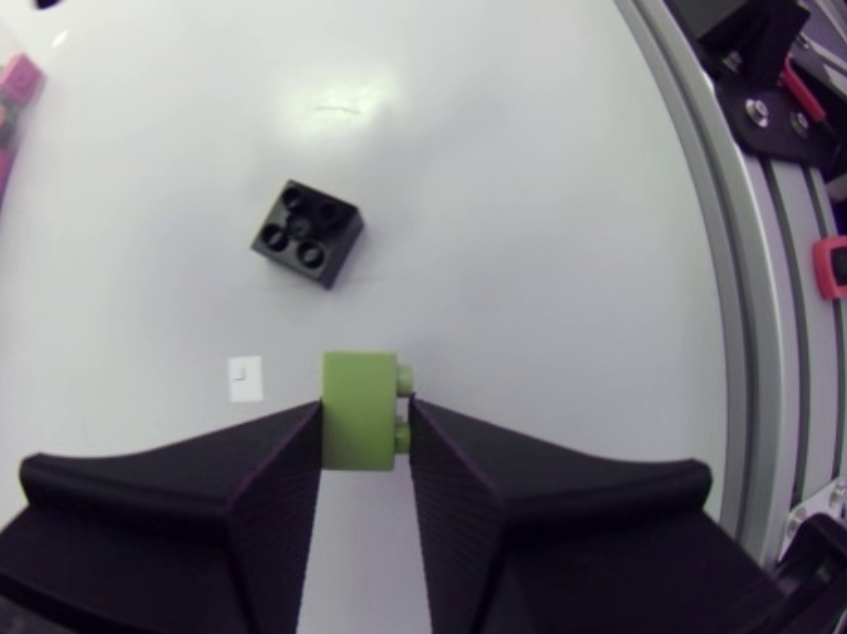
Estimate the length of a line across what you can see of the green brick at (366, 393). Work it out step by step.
True size ≈ 3.2 cm
Endpoints: (366, 351), (366, 471)
Size in pixels = 471 − 351 = 120 px
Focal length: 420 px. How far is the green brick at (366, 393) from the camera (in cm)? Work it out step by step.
Distance from the camera = focal length × true size / size in pixels = 420 × 3.2 / 120 = 11.2 cm
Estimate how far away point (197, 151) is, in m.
0.19
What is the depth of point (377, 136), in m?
0.18
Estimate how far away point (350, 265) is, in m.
0.17
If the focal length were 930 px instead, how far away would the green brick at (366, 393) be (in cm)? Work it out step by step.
Distance from the camera = focal length × true size / size in pixels = 930 × 3.2 / 120 = 24.8 cm
